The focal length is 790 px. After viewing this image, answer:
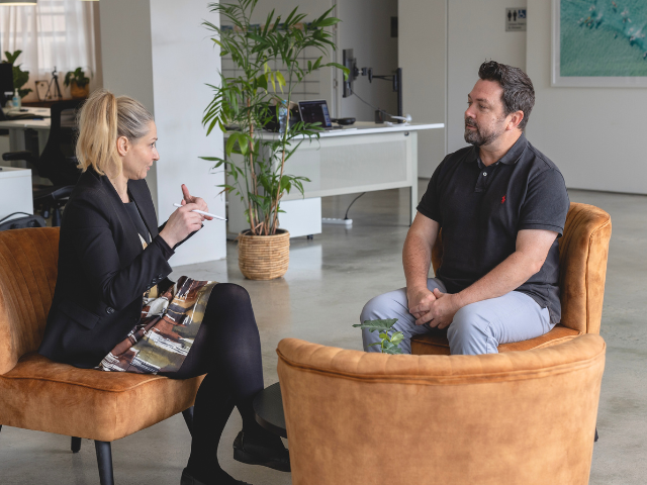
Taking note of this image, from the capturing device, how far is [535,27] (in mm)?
8440

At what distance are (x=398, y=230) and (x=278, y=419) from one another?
4.73 metres

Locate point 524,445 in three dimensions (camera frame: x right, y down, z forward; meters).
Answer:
(0.32, 0.32, 1.24)

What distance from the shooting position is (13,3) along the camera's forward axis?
28.8 feet

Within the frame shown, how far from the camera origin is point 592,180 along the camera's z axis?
8.43 meters

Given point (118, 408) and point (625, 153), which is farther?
point (625, 153)

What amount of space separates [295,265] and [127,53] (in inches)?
68.6

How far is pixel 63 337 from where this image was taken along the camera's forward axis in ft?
6.79

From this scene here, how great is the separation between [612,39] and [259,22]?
511cm

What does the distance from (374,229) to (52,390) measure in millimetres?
4659

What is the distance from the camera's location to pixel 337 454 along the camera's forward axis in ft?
4.20

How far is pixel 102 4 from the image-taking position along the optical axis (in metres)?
5.13

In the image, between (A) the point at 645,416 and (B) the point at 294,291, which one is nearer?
(A) the point at 645,416

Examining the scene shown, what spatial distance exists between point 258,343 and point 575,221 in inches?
42.8

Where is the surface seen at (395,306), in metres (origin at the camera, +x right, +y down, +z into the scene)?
(0.23, 0.20, 2.47)

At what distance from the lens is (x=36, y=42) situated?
11.9 meters

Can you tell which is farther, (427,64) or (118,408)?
(427,64)

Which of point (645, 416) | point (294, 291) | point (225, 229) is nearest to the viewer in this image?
point (645, 416)

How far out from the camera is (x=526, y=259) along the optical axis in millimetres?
2300

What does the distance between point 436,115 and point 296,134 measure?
4.92 meters

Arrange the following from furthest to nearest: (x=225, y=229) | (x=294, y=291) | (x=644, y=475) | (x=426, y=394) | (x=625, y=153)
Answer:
(x=625, y=153) → (x=225, y=229) → (x=294, y=291) → (x=644, y=475) → (x=426, y=394)

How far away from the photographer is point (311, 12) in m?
10.4

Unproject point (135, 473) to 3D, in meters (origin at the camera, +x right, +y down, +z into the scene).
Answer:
(-0.57, 0.70, 2.39)
